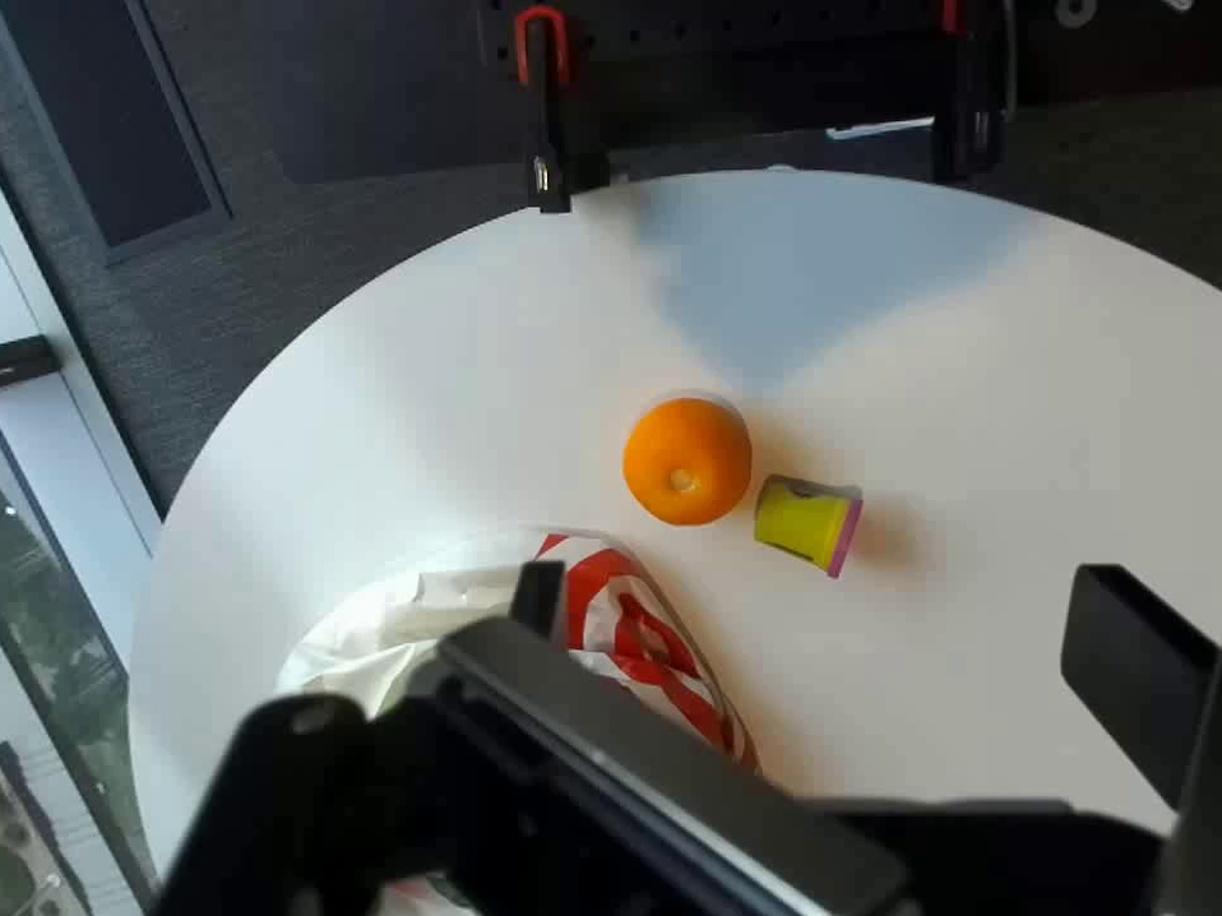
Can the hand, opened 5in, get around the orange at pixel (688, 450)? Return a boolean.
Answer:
true
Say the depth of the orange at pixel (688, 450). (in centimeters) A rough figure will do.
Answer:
Close to 53cm.
